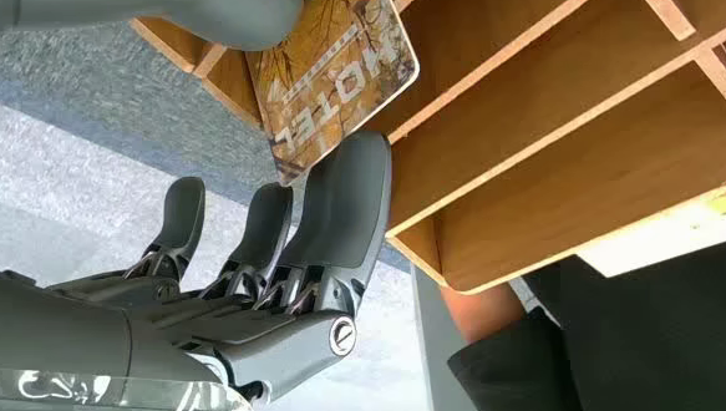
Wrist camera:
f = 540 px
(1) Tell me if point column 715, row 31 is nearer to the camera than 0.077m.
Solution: No.
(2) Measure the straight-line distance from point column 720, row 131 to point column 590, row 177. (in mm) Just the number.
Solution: 36
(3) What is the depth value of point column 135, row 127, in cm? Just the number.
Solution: 92.2
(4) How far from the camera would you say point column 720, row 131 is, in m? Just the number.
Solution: 0.156
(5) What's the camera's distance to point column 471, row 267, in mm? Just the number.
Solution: 202
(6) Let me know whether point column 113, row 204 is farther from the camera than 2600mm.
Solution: No.
